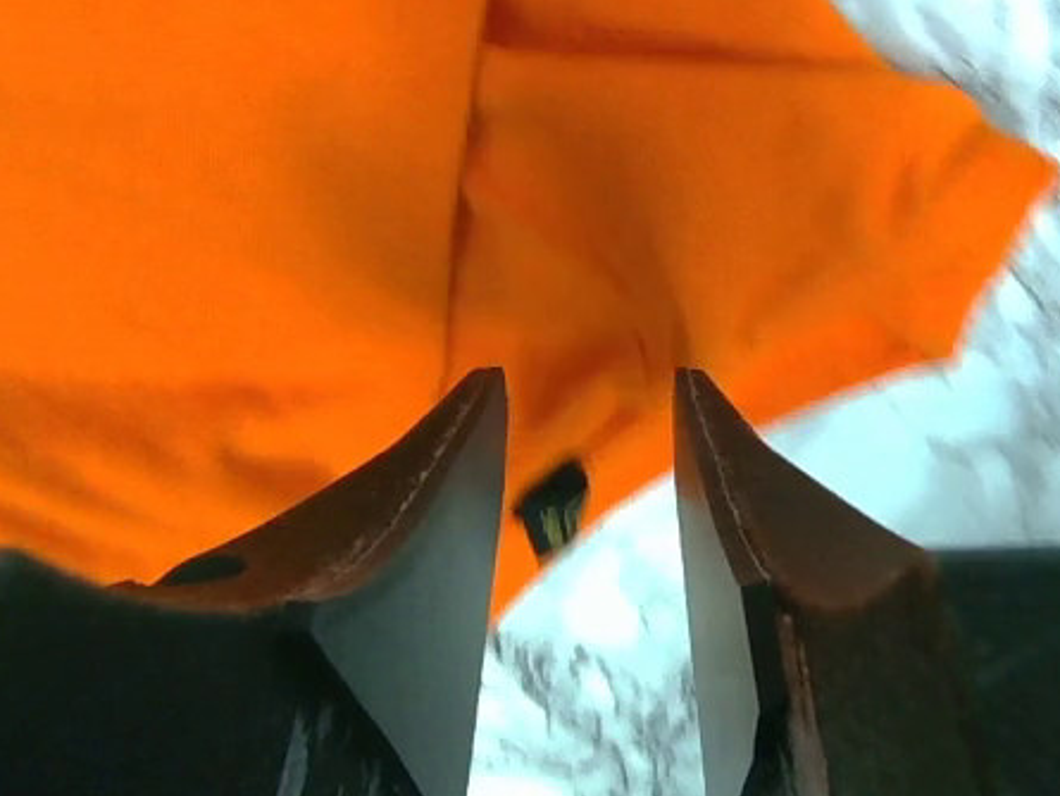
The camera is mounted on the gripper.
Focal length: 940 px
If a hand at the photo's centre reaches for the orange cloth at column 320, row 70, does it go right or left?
left
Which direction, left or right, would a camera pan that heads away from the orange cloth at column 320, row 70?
right
